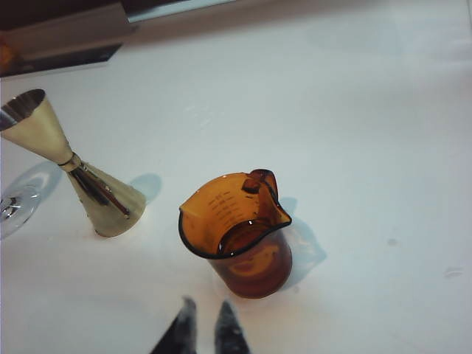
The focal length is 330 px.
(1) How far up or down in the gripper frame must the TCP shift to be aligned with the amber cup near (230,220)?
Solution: 65 millimetres down
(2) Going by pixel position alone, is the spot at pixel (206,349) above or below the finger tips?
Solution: below
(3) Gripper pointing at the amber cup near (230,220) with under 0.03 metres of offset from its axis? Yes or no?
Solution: no
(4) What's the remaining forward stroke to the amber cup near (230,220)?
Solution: approximately 117 millimetres
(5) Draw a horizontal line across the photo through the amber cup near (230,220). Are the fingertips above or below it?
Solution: below
